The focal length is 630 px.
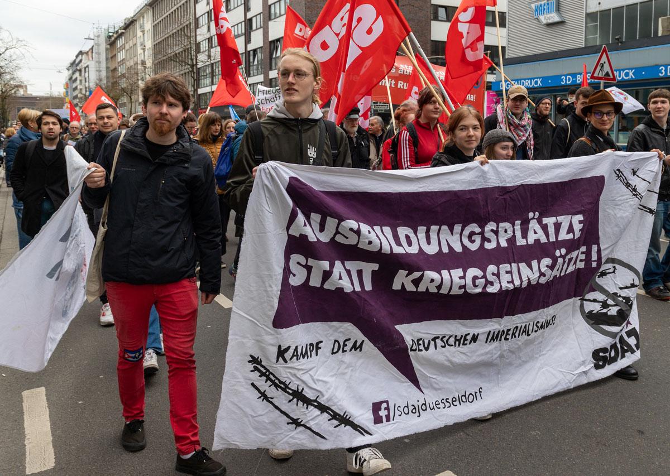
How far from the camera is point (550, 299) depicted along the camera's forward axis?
3834 mm

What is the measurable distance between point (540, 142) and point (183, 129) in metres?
6.24

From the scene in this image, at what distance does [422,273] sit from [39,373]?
116 inches

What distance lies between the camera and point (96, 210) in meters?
3.59

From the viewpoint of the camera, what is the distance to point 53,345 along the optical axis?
10.3ft

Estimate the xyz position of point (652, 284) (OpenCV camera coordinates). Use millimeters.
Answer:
(3169, 468, 6273)

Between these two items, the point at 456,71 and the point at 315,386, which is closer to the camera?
the point at 315,386

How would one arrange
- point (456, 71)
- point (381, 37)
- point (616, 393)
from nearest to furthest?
point (616, 393) < point (381, 37) < point (456, 71)

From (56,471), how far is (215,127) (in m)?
5.46

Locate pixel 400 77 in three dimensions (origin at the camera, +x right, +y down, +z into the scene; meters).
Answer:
(1.60, -3.95, 15.42)

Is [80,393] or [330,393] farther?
[80,393]

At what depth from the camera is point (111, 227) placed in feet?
9.93

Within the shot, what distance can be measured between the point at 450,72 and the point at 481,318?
3.55 metres

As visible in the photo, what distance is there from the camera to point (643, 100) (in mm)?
23703

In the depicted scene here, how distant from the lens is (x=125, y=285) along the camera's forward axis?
3.04 metres

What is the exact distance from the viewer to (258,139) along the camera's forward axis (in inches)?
126

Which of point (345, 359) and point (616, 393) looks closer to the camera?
point (345, 359)

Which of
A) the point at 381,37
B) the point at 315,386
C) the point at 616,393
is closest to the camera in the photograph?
the point at 315,386

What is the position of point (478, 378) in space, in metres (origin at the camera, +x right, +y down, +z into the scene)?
(0.79, 0.78, 3.49)

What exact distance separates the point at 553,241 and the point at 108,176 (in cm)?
257

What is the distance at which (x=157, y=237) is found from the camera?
2.97 metres

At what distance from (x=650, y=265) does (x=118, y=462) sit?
208 inches

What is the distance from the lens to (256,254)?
286cm
